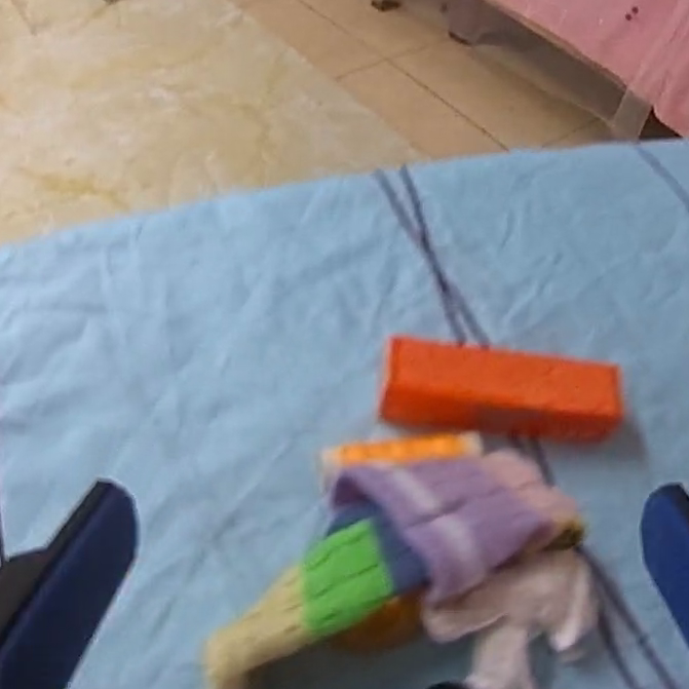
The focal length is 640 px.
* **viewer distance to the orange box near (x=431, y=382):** 22 centimetres
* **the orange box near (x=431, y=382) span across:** 3 centimetres
